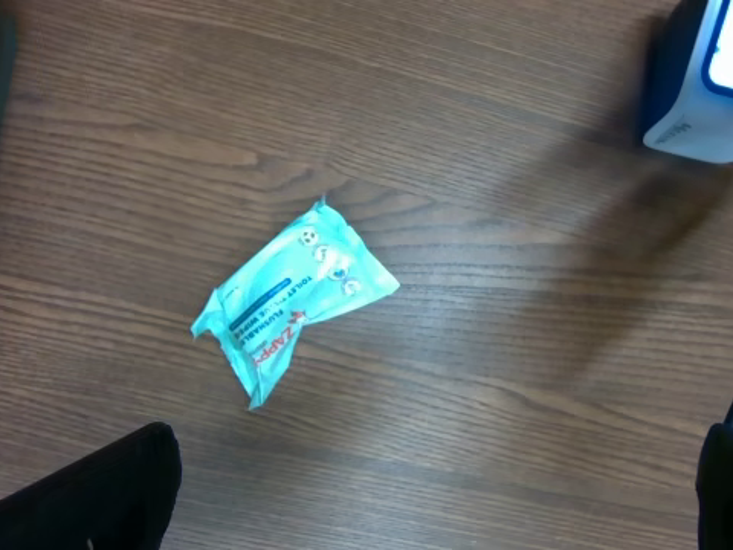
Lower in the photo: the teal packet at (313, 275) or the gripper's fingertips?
the gripper's fingertips
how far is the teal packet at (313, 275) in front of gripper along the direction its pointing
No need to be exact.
22 cm
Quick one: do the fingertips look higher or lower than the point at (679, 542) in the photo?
higher
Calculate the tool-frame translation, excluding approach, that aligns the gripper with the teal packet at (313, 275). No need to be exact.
left by 8 cm and down by 7 cm
